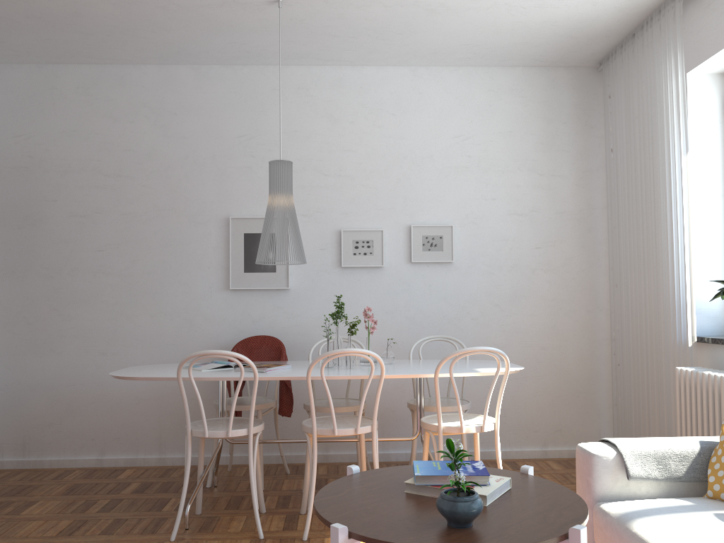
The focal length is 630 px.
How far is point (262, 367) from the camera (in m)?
3.491
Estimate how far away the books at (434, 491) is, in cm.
151.2
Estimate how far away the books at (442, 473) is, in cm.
153.0
